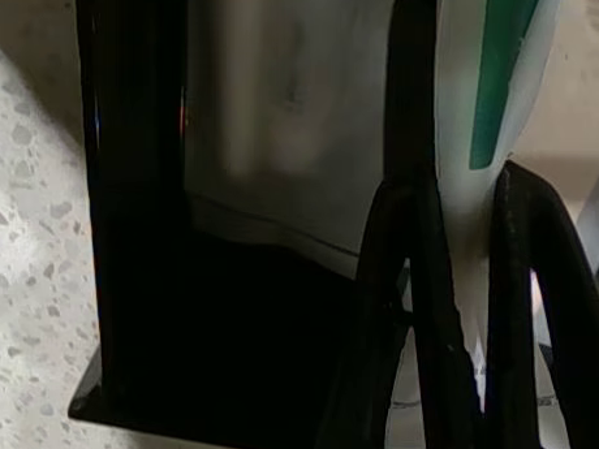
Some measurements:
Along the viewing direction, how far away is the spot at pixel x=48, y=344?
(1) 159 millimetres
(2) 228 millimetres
(2) 228 millimetres
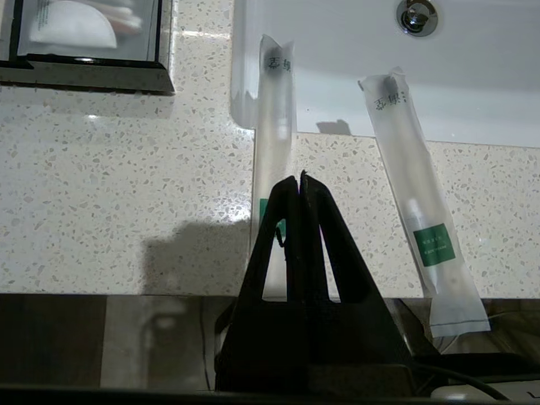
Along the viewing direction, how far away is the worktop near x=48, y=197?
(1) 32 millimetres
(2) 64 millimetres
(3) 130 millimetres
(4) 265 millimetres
(4) 265 millimetres
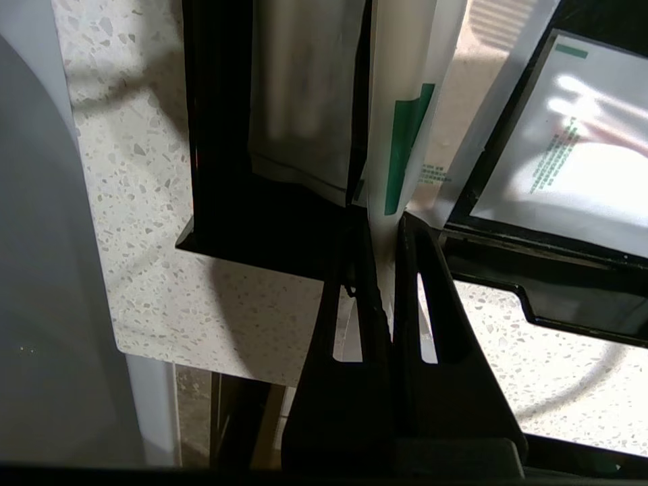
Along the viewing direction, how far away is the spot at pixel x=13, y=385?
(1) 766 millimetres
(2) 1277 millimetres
(2) 1277 millimetres
